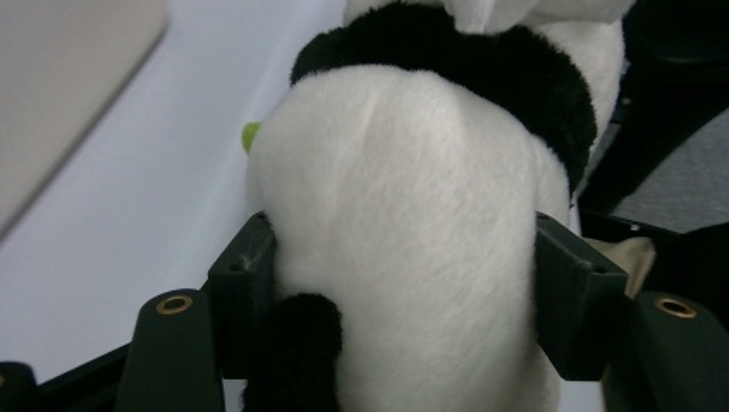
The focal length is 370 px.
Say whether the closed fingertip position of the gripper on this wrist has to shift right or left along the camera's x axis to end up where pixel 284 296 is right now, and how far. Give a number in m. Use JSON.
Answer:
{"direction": "left", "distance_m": 0.028}

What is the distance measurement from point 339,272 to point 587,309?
0.052m

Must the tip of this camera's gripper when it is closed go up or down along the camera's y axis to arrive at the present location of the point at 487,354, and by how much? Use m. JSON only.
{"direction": "down", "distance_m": 0.025}

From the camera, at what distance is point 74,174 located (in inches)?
8.54

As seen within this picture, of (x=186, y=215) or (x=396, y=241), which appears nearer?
(x=396, y=241)

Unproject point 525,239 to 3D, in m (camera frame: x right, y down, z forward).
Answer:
(0.037, 0.008, 0.084)

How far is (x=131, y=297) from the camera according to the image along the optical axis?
0.188 meters

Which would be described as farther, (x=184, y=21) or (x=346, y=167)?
(x=184, y=21)

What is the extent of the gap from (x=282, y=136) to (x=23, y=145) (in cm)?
16.9

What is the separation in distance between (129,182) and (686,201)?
1.378 metres

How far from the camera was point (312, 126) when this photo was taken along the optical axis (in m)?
0.107

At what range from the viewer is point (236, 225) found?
21.1 centimetres

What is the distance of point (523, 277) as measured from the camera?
0.082 metres

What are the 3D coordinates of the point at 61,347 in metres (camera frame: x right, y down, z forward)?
(-0.143, 0.068, 0.175)

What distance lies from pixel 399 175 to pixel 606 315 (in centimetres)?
5.3

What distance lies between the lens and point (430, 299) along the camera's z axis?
0.305ft

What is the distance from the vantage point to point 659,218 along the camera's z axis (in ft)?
3.416

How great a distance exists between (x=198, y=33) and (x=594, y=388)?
13.48 inches

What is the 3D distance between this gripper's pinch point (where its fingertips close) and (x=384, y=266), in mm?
21

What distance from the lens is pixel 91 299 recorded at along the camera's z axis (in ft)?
0.610

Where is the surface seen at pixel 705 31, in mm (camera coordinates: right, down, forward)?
(263, -134, 285)

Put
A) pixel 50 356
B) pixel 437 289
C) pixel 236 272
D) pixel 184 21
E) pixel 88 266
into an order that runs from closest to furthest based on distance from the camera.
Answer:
1. pixel 236 272
2. pixel 437 289
3. pixel 50 356
4. pixel 88 266
5. pixel 184 21

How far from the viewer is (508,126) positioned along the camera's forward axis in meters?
0.109

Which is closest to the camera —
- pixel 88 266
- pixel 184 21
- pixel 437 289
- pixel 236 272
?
pixel 236 272

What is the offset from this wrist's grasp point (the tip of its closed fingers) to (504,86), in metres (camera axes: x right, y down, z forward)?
(0.036, -0.046, 0.009)

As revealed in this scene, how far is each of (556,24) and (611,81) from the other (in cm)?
3.1

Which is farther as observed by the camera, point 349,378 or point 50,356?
point 50,356
